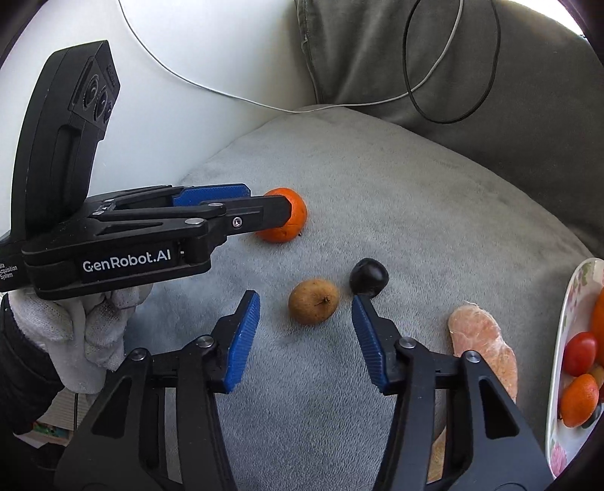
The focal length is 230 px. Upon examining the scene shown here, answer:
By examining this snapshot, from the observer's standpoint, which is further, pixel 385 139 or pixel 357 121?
pixel 357 121

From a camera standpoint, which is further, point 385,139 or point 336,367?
point 385,139

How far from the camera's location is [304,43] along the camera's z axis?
24.3cm

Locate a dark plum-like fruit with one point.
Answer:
[369,277]

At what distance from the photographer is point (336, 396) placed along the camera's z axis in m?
0.103

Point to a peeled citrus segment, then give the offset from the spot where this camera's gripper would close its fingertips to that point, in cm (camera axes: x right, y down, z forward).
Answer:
(483,347), offset (9.4, 2.1, -4.5)

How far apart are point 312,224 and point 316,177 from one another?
55 mm

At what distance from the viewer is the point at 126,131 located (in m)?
0.188

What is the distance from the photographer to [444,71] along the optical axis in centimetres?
16.1

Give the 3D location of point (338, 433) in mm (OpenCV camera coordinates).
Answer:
(18, 101, 88)

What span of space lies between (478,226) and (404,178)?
0.078 meters

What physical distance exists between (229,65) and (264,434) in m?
0.360

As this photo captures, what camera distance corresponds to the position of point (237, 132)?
0.293 meters

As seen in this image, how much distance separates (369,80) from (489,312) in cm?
28.7

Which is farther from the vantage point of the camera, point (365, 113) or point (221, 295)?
point (365, 113)

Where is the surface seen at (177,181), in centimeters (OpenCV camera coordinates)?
(-16.6, -7.6, 27.1)

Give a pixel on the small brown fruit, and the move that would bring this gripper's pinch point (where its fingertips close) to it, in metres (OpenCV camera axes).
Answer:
[313, 301], offset (0.005, -0.003, -0.009)

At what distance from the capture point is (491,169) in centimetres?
19.1

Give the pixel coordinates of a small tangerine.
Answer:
(578, 399)

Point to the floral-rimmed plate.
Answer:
(578,287)

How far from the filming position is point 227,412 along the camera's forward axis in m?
0.102

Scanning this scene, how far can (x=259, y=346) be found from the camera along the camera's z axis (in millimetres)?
126
